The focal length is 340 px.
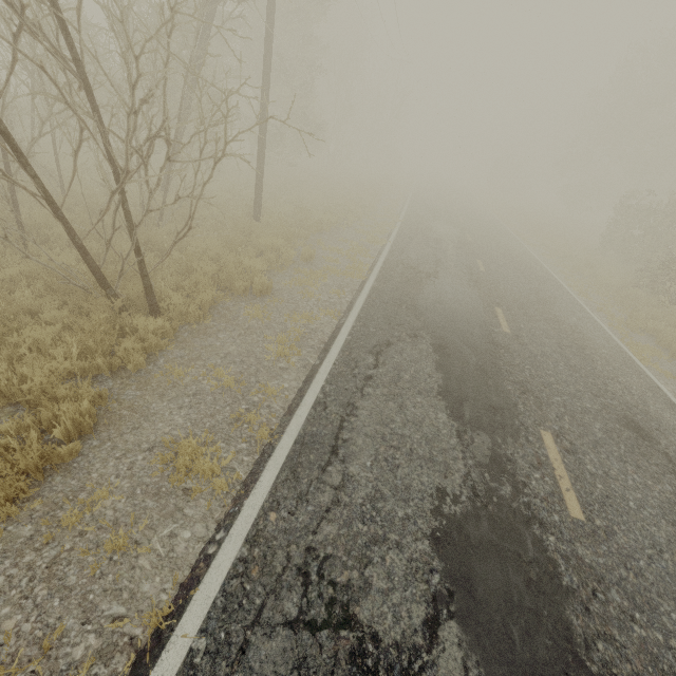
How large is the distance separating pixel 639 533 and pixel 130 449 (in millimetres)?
6155

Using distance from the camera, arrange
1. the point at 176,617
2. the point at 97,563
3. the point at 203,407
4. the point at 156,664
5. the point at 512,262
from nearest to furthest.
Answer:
the point at 156,664, the point at 176,617, the point at 97,563, the point at 203,407, the point at 512,262

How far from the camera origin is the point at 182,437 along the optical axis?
4191 mm

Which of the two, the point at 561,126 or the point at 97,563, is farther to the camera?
the point at 561,126

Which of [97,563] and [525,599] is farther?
[525,599]

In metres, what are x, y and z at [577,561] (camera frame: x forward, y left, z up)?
(3.61, -2.55, -2.38)

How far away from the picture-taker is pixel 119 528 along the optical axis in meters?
3.23

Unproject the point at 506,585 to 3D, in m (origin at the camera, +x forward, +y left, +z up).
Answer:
(3.26, -1.62, -2.39)

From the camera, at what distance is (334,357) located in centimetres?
607

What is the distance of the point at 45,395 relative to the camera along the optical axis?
13.4 feet

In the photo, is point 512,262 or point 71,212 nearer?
point 71,212

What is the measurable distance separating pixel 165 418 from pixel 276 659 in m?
2.92

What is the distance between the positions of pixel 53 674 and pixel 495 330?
28.5 feet

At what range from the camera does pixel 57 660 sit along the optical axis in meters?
2.44

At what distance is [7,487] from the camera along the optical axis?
3.11 metres

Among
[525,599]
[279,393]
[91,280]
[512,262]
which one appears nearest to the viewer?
[525,599]

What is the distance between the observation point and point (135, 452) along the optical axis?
154 inches

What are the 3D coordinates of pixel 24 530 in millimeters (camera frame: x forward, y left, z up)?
(3059, 2834, -1744)

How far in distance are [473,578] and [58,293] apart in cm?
753

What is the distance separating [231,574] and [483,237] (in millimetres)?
19230

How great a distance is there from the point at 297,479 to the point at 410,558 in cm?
141

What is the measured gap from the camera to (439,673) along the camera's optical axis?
103 inches

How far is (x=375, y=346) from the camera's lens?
21.6ft
